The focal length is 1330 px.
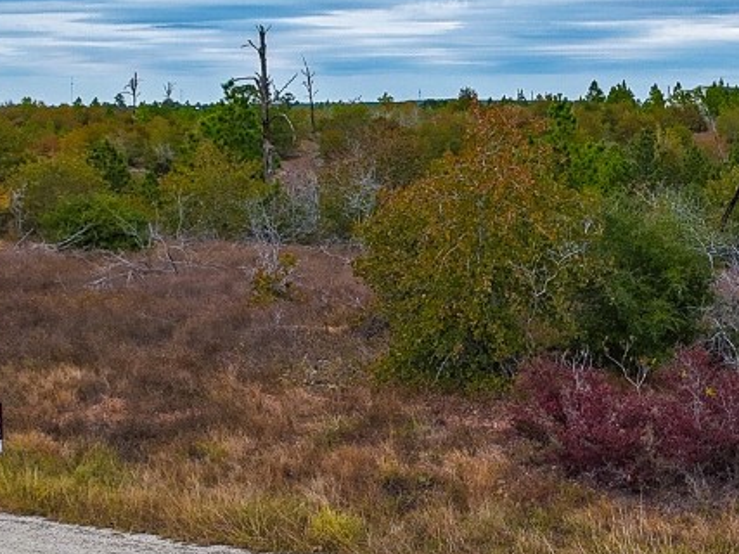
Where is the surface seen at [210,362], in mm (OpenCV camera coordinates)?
(-2246, 1239, 19669)

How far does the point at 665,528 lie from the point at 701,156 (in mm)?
37468

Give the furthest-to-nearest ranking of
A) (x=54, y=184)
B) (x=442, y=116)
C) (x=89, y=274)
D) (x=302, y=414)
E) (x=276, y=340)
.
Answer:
(x=442, y=116) > (x=54, y=184) > (x=89, y=274) > (x=276, y=340) > (x=302, y=414)

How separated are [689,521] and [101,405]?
861 centimetres

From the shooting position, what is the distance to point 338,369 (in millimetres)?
18735

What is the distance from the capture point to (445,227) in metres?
17.4

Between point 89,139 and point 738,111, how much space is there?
1434 inches

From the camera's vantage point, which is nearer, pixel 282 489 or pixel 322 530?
pixel 322 530

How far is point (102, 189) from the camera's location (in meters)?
46.4

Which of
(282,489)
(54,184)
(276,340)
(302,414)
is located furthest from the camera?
(54,184)

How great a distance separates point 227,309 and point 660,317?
33.5 feet

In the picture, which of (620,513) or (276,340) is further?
(276,340)

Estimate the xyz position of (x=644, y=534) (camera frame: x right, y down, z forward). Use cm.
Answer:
(184, 171, 873)

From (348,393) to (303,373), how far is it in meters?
1.55

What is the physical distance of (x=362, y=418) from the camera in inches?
607

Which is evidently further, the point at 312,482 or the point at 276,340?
the point at 276,340

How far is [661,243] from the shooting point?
59.6ft

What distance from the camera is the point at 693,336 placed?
18022 mm

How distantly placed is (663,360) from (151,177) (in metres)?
34.2

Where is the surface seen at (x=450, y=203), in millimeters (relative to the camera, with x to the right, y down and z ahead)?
(1098, -964, 17498)

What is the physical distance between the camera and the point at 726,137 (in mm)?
62241

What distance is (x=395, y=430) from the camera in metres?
14.6

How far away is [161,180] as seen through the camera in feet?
142
